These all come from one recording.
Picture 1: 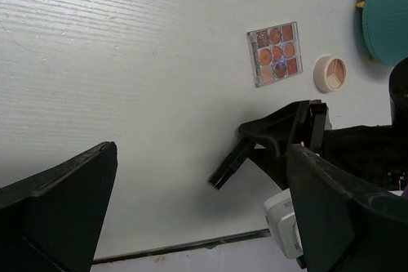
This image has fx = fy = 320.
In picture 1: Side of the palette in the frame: right.
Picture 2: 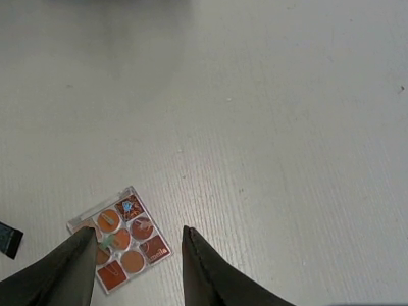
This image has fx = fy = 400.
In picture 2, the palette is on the left.
